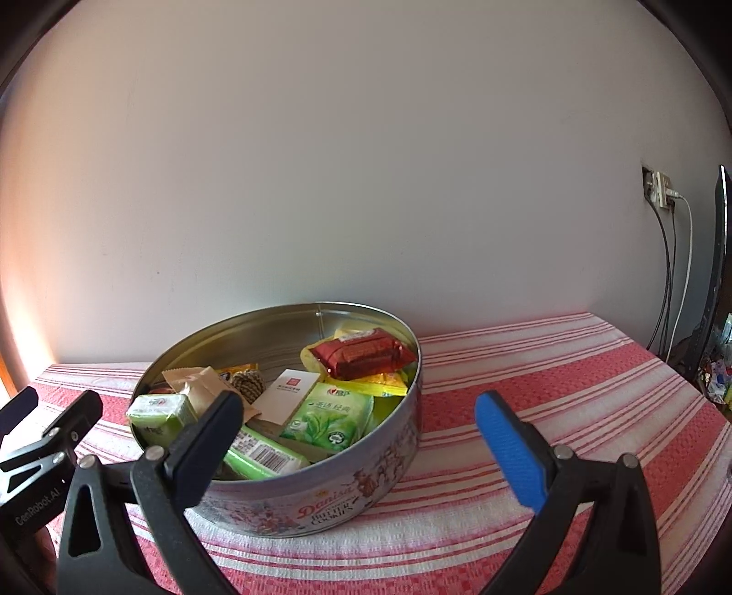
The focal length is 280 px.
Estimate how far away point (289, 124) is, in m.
0.252
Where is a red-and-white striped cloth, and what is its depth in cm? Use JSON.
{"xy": [537, 362], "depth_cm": 28.1}
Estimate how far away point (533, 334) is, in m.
0.337
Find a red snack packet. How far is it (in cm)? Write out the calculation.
Position in the image: (362, 354)
Edge pixels: (322, 364), (404, 345)
Size in pixels = √((404 − 322)² + (364 − 345)²) = 84 px
Real size ≈ 6.8 cm
Depth = focal length × real size / size in pixels = 280 × 6.8 / 84 = 22.7 cm
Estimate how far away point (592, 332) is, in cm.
30.8
